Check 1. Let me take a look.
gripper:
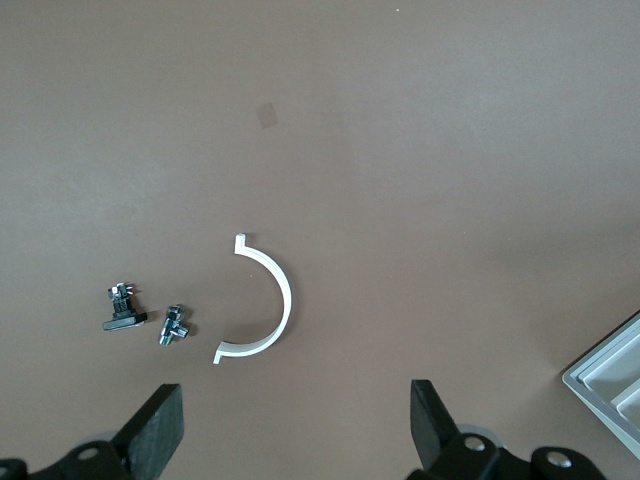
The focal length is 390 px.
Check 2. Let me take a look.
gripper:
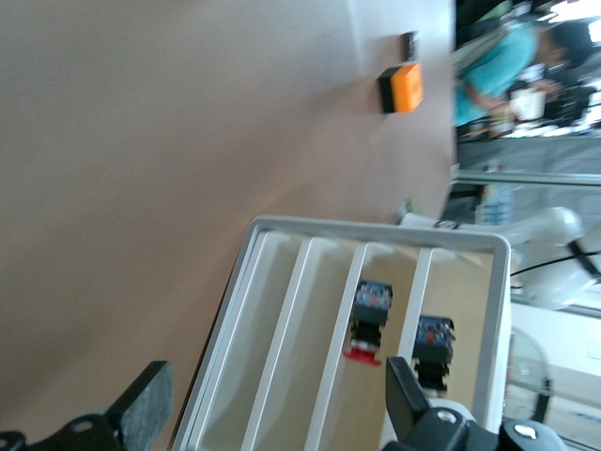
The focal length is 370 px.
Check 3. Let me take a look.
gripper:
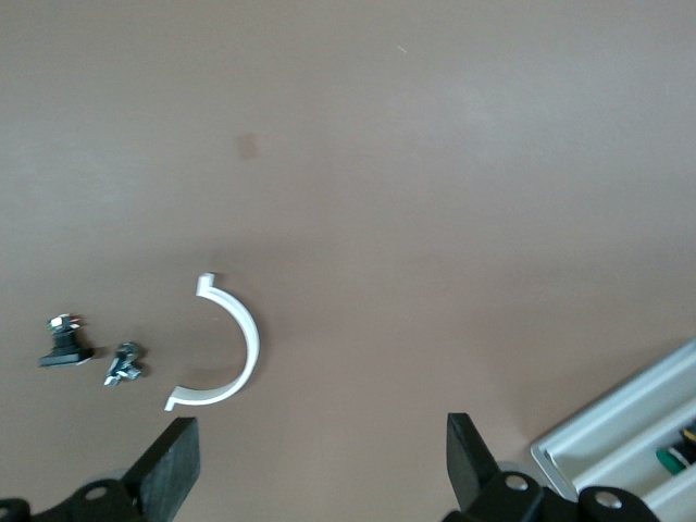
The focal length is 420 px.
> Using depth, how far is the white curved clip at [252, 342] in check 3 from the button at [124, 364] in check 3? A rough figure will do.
Approx. 17 centimetres.
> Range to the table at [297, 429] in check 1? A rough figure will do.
Approx. 60 centimetres.
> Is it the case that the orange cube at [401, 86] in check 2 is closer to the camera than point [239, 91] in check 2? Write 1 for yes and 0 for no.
0
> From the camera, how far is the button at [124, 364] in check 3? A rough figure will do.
Approx. 56 centimetres.
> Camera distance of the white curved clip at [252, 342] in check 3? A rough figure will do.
Approx. 55 centimetres.
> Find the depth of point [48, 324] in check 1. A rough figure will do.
Approx. 59 centimetres.
